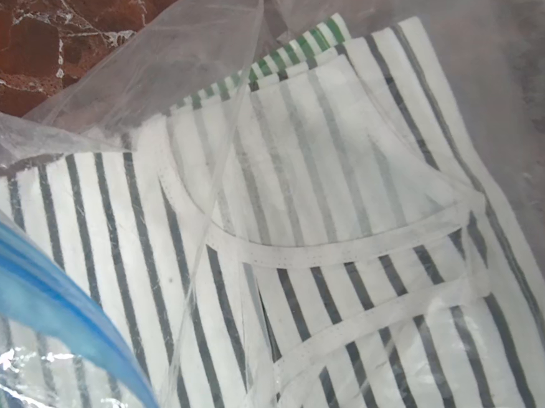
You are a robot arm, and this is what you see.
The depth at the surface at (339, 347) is 23 cm.
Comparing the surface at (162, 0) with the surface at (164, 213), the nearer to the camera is the surface at (164, 213).
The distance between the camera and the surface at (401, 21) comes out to 30 cm.
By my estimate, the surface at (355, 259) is 24 cm from the camera.
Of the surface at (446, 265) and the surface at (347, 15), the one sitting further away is the surface at (347, 15).
